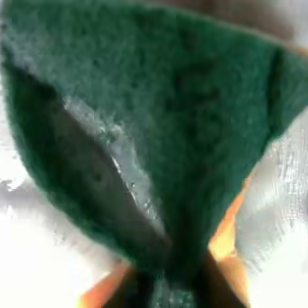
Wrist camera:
lateral and vertical fingertip move to the green-yellow sponge seen at (160, 128)	left 4 millimetres and up 42 millimetres
remaining TCP advance to the green-yellow sponge seen at (160, 128)	9 millimetres
